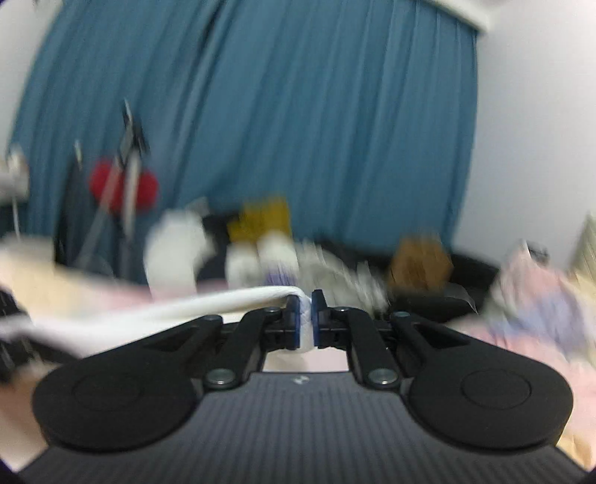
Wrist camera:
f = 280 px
Please tell me the depth of the surface at (124, 168) as seen from the camera. I need it in feet. Digits only. 3.6
Where along the depth axis is the surface at (472, 164), counting from the camera, in feet? Digits only. 4.8
Which is more close to camera, the surface at (268, 108) or the surface at (136, 161)? surface at (136, 161)
In this image, is the surface at (413, 111) over 10 ft away from the camera? Answer yes or no. no
Estimate the distance between the camera and the surface at (503, 52). I need it in feet. Digits only. 3.8
